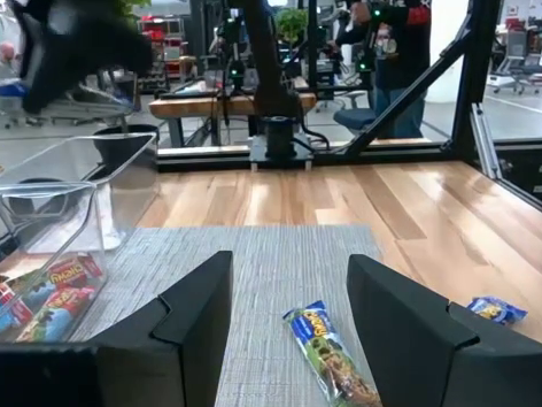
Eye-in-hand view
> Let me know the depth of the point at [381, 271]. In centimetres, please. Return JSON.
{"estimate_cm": 9.1}
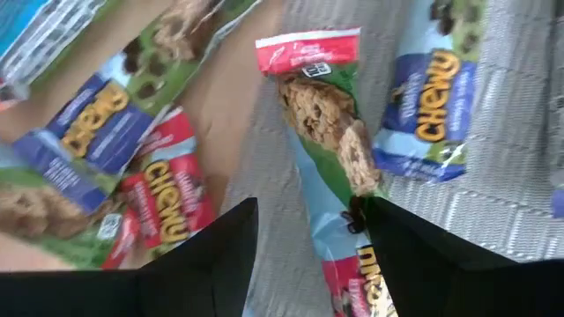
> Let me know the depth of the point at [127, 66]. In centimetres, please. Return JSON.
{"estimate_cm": 11.5}
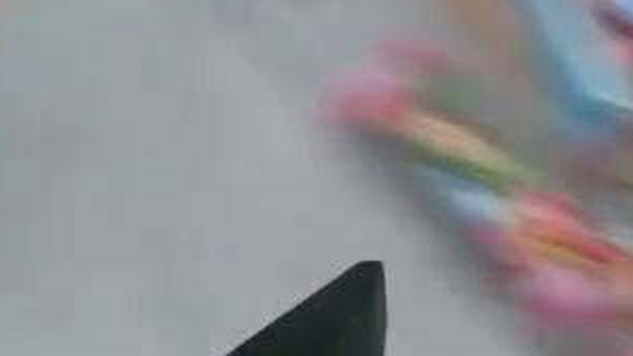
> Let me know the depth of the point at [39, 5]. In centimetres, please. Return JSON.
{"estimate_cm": 38.0}
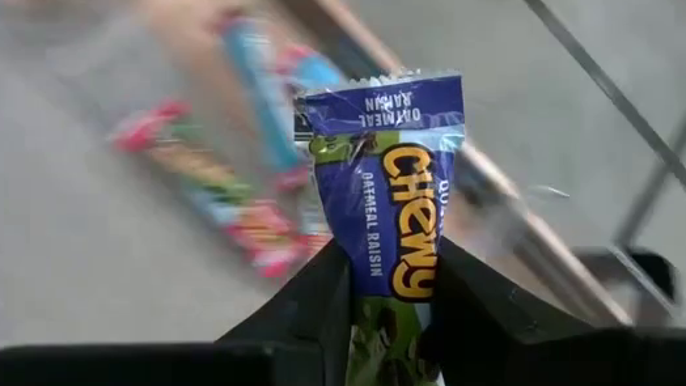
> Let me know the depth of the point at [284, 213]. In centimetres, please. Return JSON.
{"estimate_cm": 30.5}
